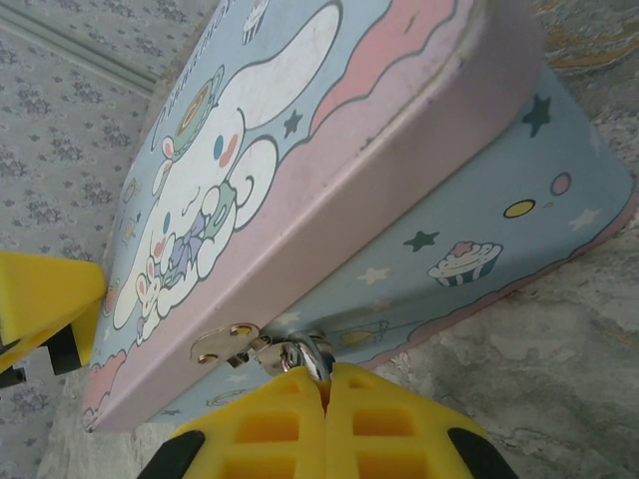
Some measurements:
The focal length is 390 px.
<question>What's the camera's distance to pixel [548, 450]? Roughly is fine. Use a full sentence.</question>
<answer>Relative to the camera, pixel [548, 450] sits at a depth of 0.09 m.</answer>
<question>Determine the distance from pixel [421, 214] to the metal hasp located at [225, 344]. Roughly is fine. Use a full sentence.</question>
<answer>As the crow flies, pixel [421, 214] to the metal hasp located at [225, 344] is 0.06 m.</answer>
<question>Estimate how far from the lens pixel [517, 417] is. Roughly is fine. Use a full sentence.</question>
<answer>From the viewpoint of this photo, pixel [517, 417] is 0.10 m away.</answer>
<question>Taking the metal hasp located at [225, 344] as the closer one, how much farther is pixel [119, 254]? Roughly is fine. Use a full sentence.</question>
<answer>Seen from the camera, pixel [119, 254] lies further off than the metal hasp located at [225, 344] by about 0.07 m.</answer>
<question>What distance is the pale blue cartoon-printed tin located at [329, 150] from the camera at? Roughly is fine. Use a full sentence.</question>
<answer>The estimated depth of the pale blue cartoon-printed tin located at [329, 150] from the camera is 0.06 m.</answer>
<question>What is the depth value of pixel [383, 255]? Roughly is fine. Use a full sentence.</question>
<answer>The camera sees pixel [383, 255] at a depth of 0.08 m.</answer>
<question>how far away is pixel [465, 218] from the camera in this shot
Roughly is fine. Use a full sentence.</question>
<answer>The estimated depth of pixel [465, 218] from the camera is 0.07 m.</answer>
